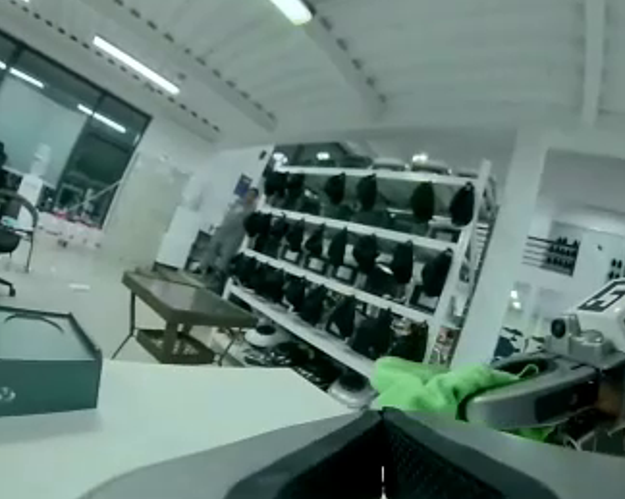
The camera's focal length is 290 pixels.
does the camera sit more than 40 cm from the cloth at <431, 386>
no
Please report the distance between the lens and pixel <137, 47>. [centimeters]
296.1 cm
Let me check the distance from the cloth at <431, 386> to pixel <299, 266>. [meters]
2.152 m
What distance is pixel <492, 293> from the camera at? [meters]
1.653 m
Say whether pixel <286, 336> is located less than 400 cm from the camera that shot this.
yes
